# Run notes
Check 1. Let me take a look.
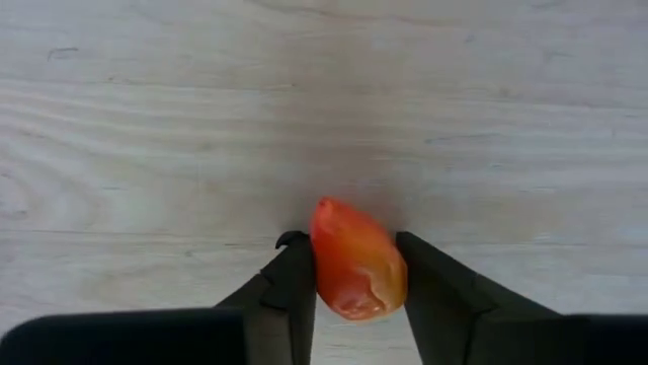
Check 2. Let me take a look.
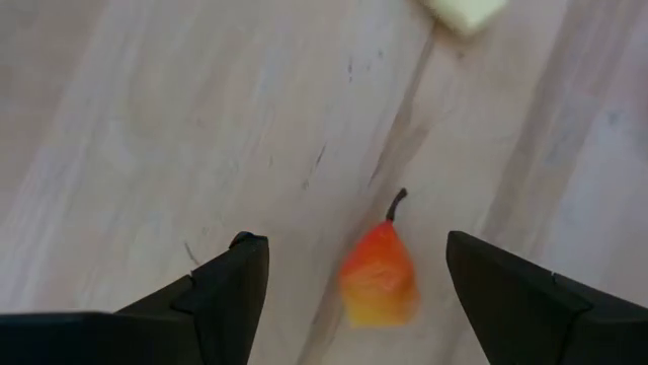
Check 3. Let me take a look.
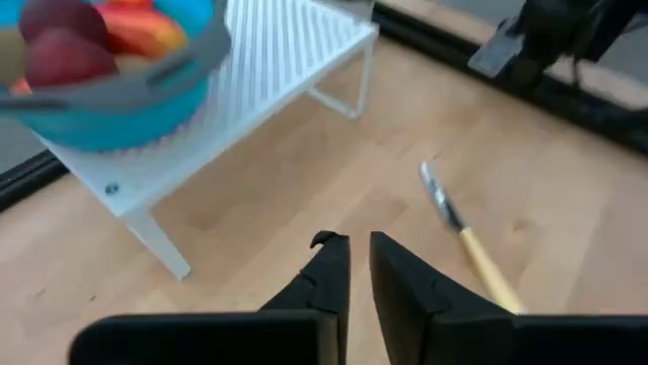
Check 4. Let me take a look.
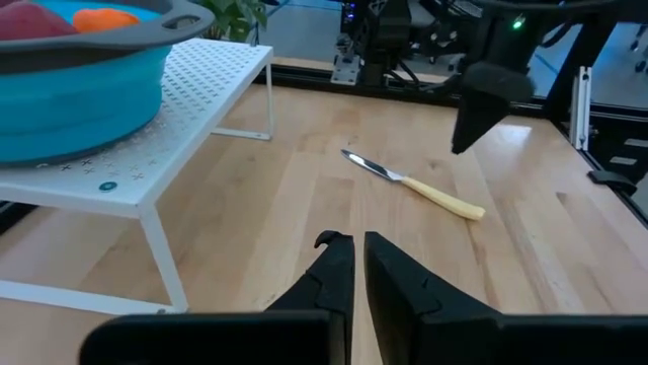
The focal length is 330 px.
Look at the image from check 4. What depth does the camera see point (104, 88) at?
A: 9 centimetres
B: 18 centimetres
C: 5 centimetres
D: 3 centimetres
B
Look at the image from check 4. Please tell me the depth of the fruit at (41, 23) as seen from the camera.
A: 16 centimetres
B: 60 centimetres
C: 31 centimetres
A
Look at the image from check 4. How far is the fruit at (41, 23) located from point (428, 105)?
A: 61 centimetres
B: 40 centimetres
A
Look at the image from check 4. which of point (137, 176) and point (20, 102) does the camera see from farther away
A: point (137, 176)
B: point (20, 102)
A
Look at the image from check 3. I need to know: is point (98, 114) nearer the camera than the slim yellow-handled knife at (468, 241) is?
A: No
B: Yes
B
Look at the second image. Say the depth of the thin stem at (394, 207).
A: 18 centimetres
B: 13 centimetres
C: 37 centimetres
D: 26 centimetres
B
